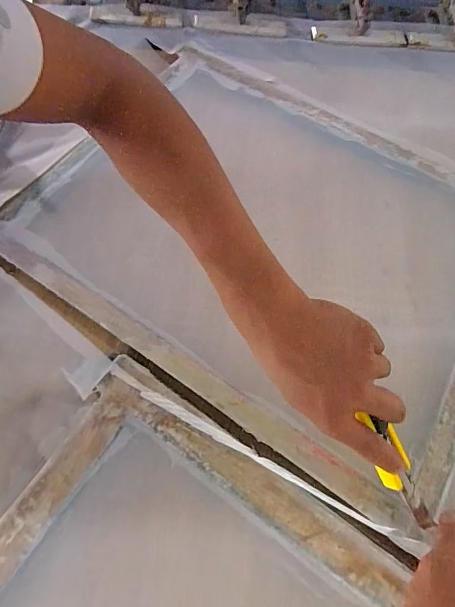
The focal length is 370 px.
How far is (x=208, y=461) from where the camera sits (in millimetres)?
368

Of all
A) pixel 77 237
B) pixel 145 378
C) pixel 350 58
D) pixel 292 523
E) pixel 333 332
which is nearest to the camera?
pixel 333 332

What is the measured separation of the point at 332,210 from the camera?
0.442 meters

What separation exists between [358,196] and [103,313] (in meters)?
0.328

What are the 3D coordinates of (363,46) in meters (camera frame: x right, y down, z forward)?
(0.220, -0.416, 0.514)

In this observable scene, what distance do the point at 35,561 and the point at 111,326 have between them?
198mm

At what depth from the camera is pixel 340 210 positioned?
43.6cm

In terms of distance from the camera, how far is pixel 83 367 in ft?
1.352

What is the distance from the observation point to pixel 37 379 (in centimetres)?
43.6

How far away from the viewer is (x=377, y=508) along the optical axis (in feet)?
1.112

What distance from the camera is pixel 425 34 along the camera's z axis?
0.492 m

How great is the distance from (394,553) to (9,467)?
356 millimetres

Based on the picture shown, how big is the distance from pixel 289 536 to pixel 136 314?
0.824 feet

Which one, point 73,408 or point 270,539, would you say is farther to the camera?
point 73,408

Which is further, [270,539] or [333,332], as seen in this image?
[270,539]

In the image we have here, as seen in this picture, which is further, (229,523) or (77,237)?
(77,237)

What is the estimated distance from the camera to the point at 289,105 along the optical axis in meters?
0.491

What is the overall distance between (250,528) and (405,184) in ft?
1.348

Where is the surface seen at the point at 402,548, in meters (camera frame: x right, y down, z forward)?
(0.150, 0.199, 0.323)

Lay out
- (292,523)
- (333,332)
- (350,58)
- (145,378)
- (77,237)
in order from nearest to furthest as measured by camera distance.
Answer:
(333,332)
(292,523)
(145,378)
(77,237)
(350,58)

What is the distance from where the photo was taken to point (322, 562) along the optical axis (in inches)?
13.19

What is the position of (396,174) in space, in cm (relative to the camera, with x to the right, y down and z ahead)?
(22.6, -17.2, 44.0)

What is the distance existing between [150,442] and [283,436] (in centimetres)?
12.2
